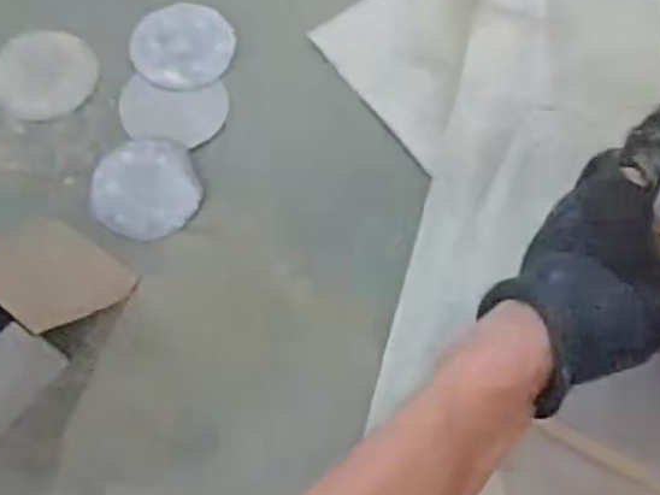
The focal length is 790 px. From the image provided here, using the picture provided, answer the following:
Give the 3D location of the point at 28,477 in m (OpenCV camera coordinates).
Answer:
(-0.278, 0.214, 0.751)

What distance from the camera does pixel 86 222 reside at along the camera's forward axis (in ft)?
2.940

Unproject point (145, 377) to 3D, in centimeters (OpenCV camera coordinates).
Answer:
(-18.8, 13.4, 82.5)

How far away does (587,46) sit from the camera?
0.951 metres

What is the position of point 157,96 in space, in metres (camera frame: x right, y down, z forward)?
(-0.193, -0.168, 0.925)

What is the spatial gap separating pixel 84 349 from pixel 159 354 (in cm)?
7.8

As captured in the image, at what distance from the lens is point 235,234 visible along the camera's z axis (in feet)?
2.920

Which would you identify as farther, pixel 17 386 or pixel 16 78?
pixel 16 78

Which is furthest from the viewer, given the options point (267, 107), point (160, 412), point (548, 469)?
point (267, 107)

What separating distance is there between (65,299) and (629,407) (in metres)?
0.551

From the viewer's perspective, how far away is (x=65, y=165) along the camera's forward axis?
884mm

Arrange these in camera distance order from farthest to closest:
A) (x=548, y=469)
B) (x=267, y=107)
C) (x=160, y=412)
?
(x=267, y=107) → (x=160, y=412) → (x=548, y=469)

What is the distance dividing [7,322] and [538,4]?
0.672m

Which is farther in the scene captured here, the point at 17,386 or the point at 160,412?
the point at 160,412

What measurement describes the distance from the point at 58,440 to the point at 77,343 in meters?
0.092

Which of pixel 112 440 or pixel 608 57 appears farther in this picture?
pixel 608 57

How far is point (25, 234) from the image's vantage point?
75.2 centimetres

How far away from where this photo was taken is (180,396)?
2.770 ft

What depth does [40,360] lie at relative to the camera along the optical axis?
2.483 feet

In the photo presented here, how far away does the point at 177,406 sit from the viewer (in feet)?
2.762

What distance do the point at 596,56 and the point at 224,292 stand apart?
527 mm

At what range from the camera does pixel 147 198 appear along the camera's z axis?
2.845 feet

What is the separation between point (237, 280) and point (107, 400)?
188mm
